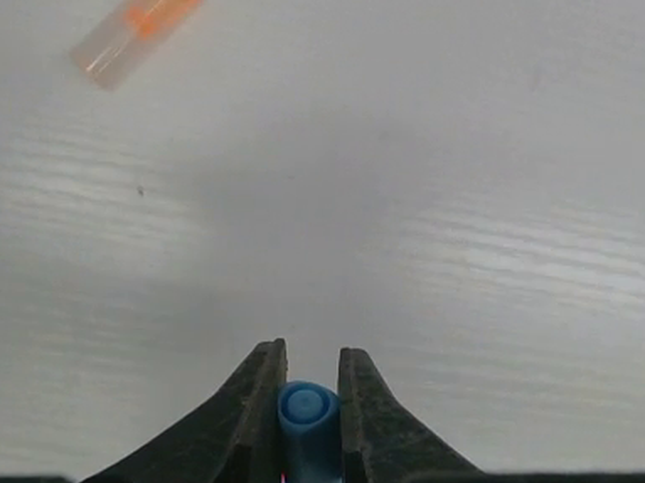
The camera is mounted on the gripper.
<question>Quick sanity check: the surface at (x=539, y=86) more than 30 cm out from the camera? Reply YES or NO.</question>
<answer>NO</answer>
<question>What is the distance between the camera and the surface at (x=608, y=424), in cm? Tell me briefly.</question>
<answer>The distance from the camera to the surface at (x=608, y=424) is 21.2 cm.</answer>
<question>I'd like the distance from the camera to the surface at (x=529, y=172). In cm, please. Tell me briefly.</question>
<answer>The surface at (x=529, y=172) is at a depth of 20.5 cm.</answer>
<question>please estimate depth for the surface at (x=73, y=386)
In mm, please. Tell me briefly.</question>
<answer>The z-distance from the camera to the surface at (x=73, y=386) is 192 mm.</answer>
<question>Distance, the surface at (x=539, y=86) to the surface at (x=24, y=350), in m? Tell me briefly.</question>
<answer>The distance of the surface at (x=539, y=86) from the surface at (x=24, y=350) is about 0.173 m.</answer>
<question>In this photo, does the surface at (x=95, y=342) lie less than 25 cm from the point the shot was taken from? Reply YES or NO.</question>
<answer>YES</answer>
